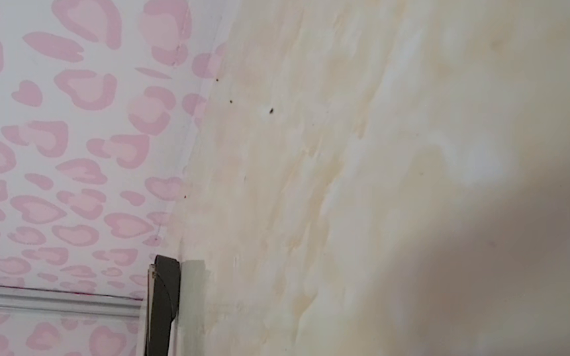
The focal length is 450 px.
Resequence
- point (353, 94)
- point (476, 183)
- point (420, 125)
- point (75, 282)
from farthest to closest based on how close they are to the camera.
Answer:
point (75, 282) > point (353, 94) > point (420, 125) > point (476, 183)

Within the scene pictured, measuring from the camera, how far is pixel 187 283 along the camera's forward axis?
41.2cm

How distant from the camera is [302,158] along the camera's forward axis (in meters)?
0.197

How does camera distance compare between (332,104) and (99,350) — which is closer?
(332,104)

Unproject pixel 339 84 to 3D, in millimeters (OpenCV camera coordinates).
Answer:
(21, -33, 173)

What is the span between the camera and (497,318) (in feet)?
0.289

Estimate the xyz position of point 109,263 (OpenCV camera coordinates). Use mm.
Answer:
(-320, 148, 789)

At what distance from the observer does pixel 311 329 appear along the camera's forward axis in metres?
0.162

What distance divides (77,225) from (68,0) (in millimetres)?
381

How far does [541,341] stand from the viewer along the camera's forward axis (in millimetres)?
79

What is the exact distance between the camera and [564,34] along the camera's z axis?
3.40 inches

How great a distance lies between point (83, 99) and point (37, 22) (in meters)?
0.094

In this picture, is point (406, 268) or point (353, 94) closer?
point (406, 268)

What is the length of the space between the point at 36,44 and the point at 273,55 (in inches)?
12.10

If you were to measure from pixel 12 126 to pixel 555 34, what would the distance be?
57.6 centimetres

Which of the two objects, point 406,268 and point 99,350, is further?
point 99,350

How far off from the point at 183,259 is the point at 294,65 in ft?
0.941

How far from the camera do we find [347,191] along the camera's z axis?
15.2 cm

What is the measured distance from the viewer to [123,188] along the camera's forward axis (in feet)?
2.047

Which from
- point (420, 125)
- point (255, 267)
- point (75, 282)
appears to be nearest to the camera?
point (420, 125)

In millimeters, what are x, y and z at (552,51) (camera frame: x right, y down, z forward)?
(50, -22, 88)

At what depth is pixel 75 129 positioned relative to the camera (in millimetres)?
532

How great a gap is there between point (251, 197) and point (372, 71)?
12.5cm
